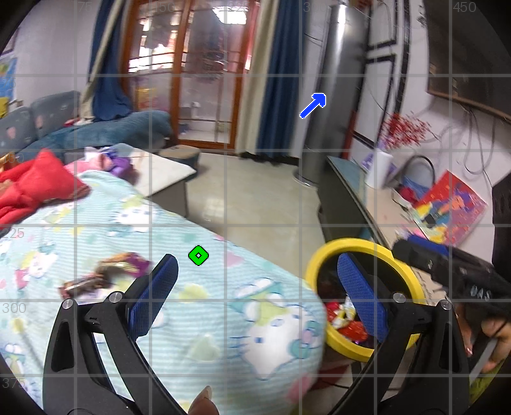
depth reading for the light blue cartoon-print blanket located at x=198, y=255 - 9.7 inches
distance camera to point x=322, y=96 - 55.9 inches
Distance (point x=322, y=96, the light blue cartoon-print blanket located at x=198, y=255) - 65.1 inches
